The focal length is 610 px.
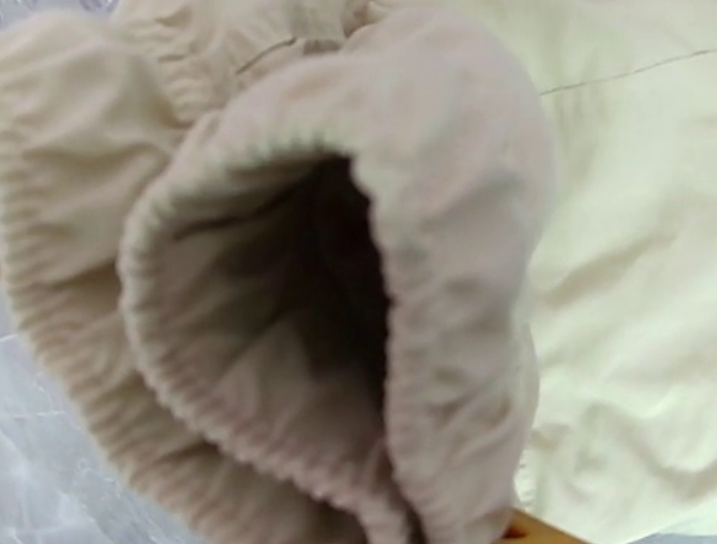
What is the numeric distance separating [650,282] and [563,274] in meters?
0.040

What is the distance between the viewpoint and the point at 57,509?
1.086ft

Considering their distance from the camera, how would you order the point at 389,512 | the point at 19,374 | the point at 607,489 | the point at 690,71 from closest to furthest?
the point at 389,512 → the point at 690,71 → the point at 607,489 → the point at 19,374

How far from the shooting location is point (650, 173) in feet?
0.775

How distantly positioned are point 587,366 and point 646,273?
0.158 ft

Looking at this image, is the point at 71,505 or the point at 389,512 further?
the point at 71,505

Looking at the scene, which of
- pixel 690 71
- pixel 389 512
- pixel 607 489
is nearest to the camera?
pixel 389 512

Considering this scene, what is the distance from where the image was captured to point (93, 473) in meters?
0.319

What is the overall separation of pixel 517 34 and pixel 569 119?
41 millimetres

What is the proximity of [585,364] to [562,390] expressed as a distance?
1.5cm

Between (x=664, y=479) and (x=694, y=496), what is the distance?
0.021 m

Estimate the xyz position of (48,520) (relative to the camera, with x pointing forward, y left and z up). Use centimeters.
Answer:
(33.5, 20.7, -16.6)

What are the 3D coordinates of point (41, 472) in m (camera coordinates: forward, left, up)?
(0.327, 0.201, -0.128)

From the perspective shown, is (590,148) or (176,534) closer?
(590,148)

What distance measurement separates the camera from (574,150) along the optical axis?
0.237 m

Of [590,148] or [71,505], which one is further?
[71,505]

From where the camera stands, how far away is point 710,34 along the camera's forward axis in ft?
0.722

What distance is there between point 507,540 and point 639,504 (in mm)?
224

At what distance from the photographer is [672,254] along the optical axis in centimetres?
24.0

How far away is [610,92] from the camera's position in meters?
0.230

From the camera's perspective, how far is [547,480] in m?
0.258

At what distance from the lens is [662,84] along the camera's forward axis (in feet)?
0.745

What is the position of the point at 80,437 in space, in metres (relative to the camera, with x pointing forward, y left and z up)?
(0.315, 0.162, -0.097)
